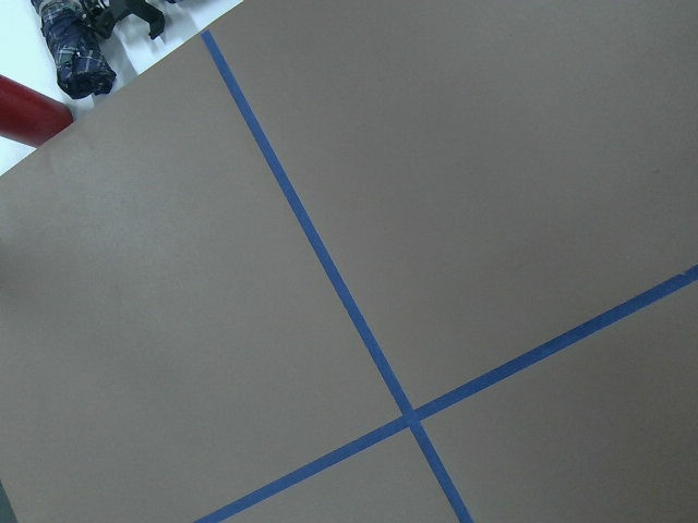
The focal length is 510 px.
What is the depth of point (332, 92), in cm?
44.8
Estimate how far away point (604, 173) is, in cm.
39.4
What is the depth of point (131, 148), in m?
0.491
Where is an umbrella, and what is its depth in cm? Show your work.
Position in the image: (83, 71)
Opposite edges: (51, 52), (95, 38)
Span in the image = √((95 − 51)² + (52 − 38)²) = 46 px
True span ≈ 5.0 cm
Depth = focal length × true span / span in the image = 510 × 5.0 / 46 = 55.4 cm
